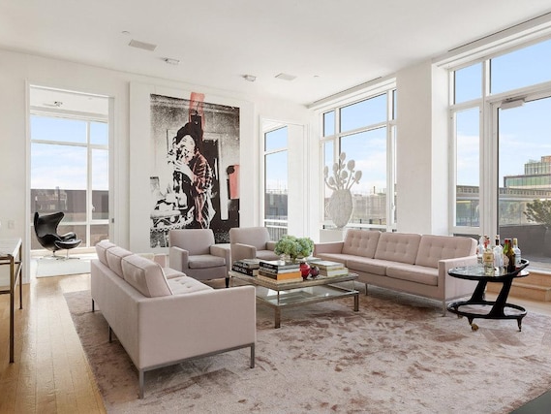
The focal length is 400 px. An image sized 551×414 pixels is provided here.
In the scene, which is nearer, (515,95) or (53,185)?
(515,95)

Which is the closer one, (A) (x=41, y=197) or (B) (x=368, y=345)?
(B) (x=368, y=345)

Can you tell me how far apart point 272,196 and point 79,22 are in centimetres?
544

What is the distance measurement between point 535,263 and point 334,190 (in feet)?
11.9

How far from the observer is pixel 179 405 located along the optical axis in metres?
2.35

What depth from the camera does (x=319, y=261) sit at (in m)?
4.64

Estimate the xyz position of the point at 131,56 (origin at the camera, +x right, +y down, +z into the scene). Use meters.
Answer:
(-2.20, -2.29, 6.13)

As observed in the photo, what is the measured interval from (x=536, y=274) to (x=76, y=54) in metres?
7.17

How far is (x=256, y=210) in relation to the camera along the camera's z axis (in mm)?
8122

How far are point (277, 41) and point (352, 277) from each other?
338 cm

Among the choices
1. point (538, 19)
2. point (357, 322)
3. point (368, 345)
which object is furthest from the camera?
point (538, 19)

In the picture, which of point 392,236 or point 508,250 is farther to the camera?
point 392,236

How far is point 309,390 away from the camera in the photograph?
253cm

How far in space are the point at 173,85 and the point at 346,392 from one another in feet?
20.4

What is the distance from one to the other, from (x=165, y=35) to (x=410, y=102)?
12.7 ft

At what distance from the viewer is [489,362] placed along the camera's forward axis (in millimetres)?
2946

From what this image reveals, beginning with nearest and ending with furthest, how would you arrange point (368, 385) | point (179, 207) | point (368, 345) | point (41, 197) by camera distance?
point (368, 385)
point (368, 345)
point (179, 207)
point (41, 197)

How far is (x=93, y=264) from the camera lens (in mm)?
3926

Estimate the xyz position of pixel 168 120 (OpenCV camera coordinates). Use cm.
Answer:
(-190, -154, 716)

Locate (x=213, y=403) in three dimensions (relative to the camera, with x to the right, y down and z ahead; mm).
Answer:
(-365, 1160, 2362)

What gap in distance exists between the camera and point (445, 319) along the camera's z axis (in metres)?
4.06

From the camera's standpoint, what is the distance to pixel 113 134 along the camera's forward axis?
22.2 ft

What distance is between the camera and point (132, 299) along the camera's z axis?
2542 mm
